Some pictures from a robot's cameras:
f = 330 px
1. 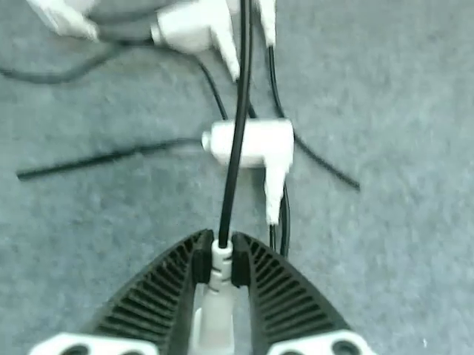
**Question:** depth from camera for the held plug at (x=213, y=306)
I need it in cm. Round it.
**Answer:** 12

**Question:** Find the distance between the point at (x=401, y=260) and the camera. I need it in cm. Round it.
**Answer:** 20

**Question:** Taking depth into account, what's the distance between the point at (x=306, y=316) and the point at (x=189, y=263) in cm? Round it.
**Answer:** 4

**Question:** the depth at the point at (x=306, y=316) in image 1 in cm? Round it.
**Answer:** 9

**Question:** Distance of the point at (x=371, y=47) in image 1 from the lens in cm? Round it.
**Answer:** 24

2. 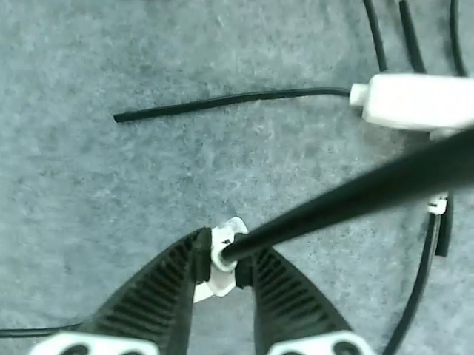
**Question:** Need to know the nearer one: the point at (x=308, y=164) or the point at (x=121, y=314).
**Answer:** point at (x=121, y=314)

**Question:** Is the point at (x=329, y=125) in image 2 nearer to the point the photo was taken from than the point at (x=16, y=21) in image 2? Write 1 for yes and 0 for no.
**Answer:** 1

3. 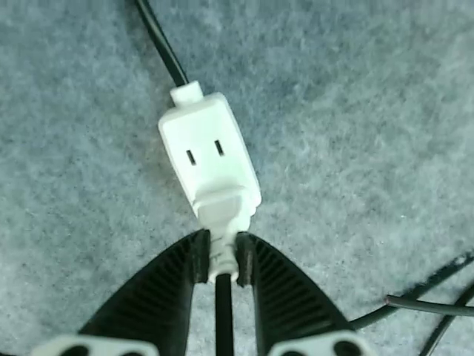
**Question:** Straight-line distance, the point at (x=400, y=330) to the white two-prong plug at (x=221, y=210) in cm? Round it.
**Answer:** 13

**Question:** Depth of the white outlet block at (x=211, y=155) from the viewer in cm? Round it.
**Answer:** 13

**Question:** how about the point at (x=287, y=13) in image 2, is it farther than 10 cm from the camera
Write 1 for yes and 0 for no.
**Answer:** 1

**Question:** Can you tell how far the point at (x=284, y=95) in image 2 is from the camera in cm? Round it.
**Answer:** 18

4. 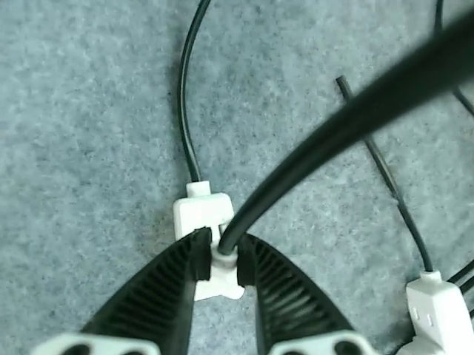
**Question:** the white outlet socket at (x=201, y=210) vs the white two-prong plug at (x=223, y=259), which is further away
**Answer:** white outlet socket

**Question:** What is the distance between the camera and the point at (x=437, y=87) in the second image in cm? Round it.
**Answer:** 14

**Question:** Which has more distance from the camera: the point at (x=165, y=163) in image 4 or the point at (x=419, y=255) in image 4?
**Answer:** point at (x=419, y=255) in image 4

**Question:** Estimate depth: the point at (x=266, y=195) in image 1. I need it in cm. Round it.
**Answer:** 20

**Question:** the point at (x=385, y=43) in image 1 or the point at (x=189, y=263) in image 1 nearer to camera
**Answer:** point at (x=189, y=263) in image 1

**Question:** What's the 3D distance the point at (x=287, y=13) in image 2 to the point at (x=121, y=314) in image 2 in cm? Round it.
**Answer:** 16

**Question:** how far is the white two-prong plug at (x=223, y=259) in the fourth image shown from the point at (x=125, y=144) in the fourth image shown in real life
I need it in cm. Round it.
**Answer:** 8

